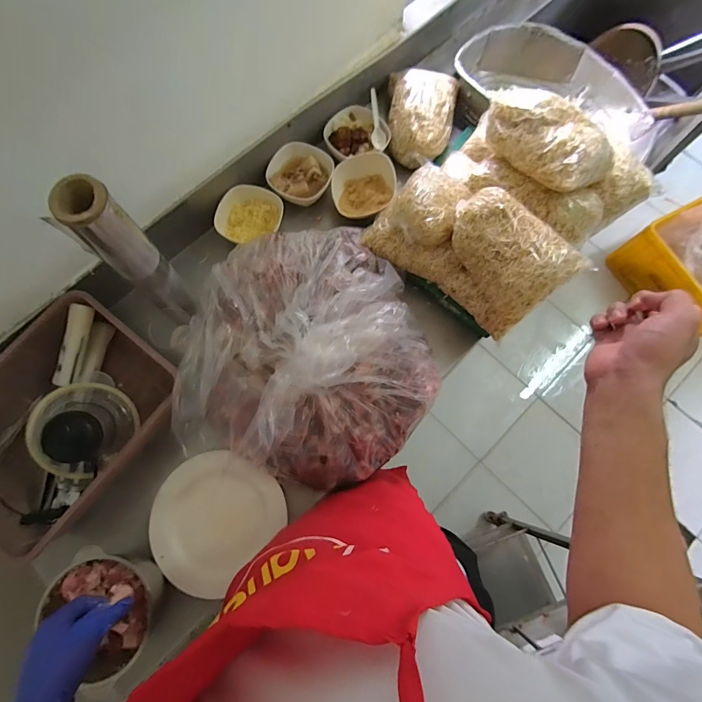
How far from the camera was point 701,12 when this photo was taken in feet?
3.98

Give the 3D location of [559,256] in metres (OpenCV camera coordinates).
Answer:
(0.333, -0.149, 0.610)

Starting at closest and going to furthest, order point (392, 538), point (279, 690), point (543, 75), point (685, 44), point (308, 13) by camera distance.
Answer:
point (279, 690)
point (392, 538)
point (308, 13)
point (543, 75)
point (685, 44)

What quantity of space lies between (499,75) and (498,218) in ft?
2.26

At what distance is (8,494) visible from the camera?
60.3 centimetres

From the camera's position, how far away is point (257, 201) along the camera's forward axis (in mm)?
785

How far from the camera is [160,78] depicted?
23.12 inches

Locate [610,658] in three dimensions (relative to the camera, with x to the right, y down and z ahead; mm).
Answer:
(164, 196, 226)

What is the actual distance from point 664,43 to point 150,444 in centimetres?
190.5

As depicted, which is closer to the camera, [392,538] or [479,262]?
[392,538]

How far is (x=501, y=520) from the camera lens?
4.517 feet

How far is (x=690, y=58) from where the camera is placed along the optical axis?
1.19 meters

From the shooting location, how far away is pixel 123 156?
0.59 metres

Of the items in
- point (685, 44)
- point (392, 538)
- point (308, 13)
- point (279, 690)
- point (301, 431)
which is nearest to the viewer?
point (279, 690)

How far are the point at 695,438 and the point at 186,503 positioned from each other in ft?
6.53

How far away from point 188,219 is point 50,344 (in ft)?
1.19

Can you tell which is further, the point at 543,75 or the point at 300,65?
the point at 543,75

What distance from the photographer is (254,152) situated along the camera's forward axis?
30.74 inches

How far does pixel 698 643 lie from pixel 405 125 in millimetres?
907

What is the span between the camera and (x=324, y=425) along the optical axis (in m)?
0.61

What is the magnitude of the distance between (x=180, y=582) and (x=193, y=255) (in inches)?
25.26

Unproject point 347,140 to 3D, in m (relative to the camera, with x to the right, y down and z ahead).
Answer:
(-0.013, -0.459, 0.821)

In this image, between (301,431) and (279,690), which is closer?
(279,690)
